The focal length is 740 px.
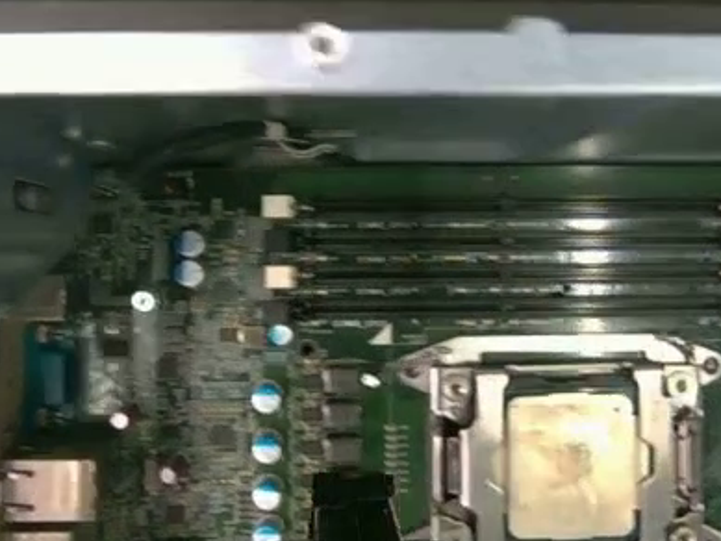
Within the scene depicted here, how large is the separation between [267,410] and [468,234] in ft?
0.265

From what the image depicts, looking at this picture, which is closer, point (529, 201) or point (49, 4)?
point (49, 4)

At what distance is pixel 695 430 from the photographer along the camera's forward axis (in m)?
0.234

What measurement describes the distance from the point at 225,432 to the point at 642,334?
0.433 feet

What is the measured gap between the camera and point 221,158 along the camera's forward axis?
8.33 inches

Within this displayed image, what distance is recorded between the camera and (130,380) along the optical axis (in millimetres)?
223

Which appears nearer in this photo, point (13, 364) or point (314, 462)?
point (13, 364)

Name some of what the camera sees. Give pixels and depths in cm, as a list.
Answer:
- cpu cover (555,369): 23.1 cm

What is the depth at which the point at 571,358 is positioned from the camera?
233 millimetres

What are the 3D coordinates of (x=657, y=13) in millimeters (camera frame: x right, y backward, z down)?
(32, -80, -28)

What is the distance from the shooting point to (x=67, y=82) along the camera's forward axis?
0.075 meters

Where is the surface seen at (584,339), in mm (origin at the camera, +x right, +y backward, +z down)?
(69, -234, 21)

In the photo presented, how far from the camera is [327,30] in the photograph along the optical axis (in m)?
0.077

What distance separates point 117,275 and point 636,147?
0.157m

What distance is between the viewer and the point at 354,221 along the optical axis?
8.89 inches

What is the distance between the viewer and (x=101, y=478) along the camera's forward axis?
0.206 m

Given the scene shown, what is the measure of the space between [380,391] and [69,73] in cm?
17.0

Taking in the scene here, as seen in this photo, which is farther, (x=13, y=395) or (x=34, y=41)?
(x=13, y=395)
